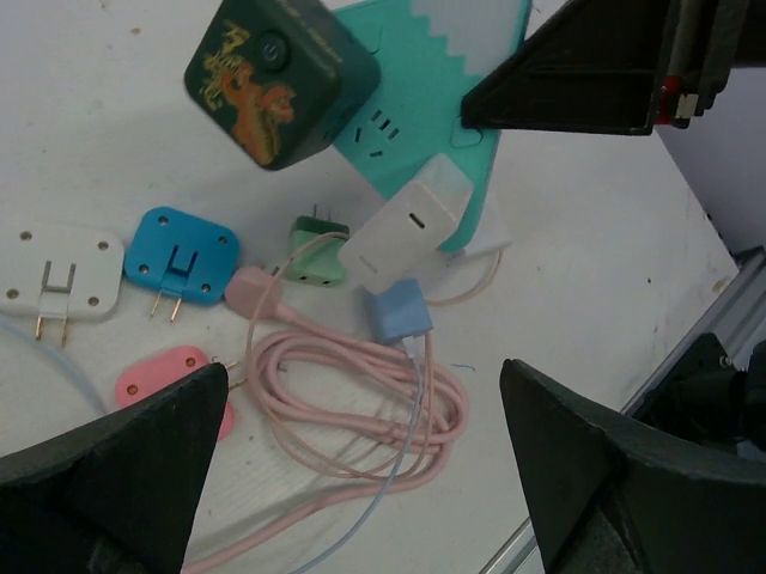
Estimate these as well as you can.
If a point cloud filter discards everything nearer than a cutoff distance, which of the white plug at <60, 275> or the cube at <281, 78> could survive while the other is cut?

the white plug

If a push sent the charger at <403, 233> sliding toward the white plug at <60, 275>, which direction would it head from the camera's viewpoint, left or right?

left

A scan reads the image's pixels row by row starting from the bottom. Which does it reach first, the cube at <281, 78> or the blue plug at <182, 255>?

the blue plug

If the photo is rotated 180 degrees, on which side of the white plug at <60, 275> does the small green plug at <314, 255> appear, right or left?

left

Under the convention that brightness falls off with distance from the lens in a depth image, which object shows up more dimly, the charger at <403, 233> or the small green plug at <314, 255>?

the small green plug

